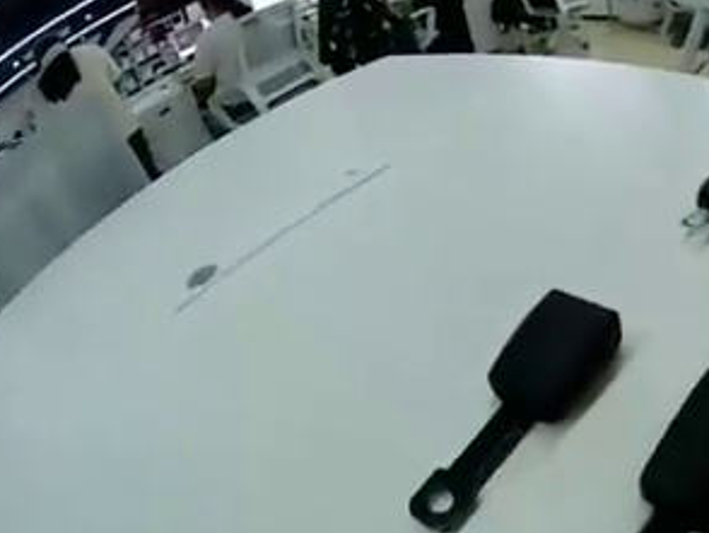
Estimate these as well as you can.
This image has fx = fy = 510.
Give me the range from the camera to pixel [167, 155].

It's roughly 3238 mm from the lens.

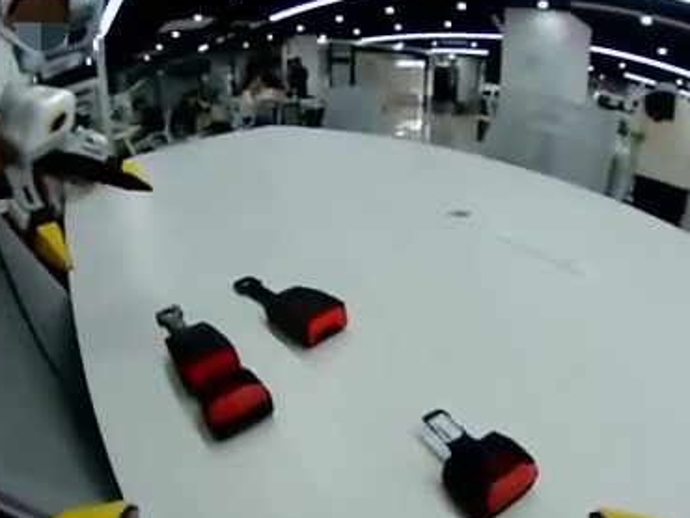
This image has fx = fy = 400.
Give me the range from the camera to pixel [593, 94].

It's roughly 4403 mm from the lens.

